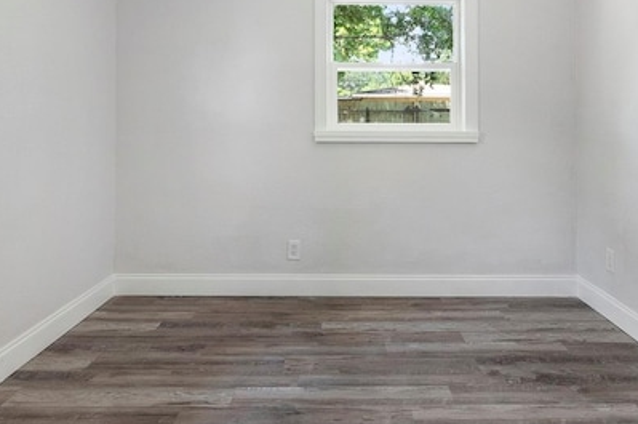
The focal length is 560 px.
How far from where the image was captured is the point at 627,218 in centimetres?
299

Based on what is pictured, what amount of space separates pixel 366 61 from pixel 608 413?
252cm

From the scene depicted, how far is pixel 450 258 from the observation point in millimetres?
3735

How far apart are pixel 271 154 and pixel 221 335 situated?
1237 mm

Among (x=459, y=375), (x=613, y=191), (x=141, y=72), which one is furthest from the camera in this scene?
(x=141, y=72)

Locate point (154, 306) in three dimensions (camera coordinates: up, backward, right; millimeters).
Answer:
(-590, -3615, -1034)

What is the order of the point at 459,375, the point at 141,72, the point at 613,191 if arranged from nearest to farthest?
1. the point at 459,375
2. the point at 613,191
3. the point at 141,72

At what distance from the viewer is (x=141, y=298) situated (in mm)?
3778

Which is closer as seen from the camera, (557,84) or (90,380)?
(90,380)

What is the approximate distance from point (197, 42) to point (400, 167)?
1.57 m

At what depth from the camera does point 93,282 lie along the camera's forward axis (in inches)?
140

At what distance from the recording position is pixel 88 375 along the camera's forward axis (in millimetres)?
2611

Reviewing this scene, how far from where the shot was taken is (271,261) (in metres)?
3.80

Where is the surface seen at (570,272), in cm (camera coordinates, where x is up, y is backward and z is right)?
(-41, -371, 170)

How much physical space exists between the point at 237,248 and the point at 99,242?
0.85 meters

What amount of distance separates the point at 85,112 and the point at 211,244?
3.70 feet

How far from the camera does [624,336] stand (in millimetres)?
2978

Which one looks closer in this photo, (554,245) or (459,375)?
(459,375)

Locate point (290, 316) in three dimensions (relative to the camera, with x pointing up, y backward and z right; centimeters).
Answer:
(-62, -340, -17)

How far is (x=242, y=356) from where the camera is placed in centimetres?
280

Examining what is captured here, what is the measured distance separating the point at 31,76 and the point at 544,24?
3.04 m

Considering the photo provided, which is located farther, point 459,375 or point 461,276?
point 461,276

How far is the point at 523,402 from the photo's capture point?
2.26 metres
